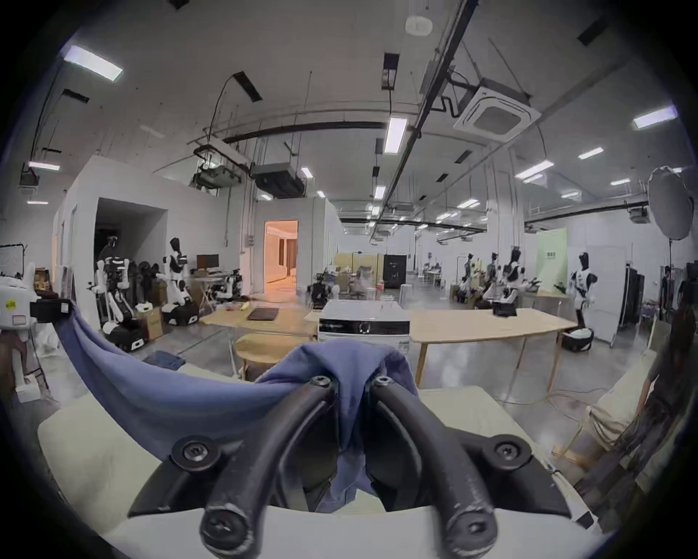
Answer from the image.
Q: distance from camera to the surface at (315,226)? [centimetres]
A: Somewhere near 610.8 cm.
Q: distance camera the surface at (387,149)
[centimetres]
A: The camera is 356.0 cm from the surface at (387,149).
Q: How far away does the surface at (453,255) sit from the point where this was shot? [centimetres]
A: Maybe 716.0 cm.
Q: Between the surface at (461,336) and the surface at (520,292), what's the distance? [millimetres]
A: Somewhere around 3291 mm.
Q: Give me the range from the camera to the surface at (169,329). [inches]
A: Approximately 101.0 in.
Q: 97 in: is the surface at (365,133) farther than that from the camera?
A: yes
